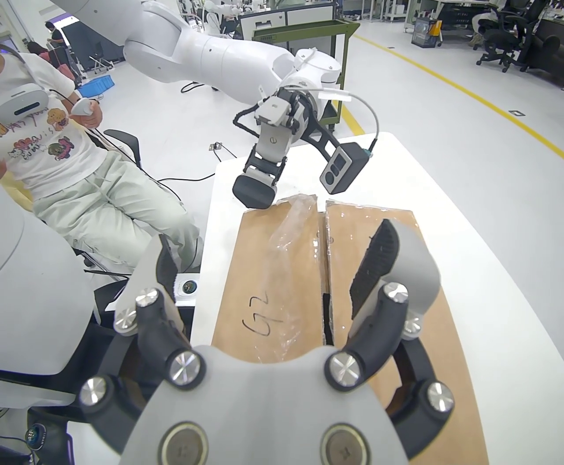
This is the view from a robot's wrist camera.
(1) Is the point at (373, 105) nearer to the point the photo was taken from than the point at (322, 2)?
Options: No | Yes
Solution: No
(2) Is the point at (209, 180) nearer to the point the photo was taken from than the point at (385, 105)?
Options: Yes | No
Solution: Yes
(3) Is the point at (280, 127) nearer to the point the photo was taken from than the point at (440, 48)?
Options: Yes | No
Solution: Yes
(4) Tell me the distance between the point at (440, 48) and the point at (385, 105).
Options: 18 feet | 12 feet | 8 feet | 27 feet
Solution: 8 feet
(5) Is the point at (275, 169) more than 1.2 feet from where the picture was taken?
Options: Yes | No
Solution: No
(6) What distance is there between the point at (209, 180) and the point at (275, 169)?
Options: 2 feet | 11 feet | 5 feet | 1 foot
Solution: 5 feet
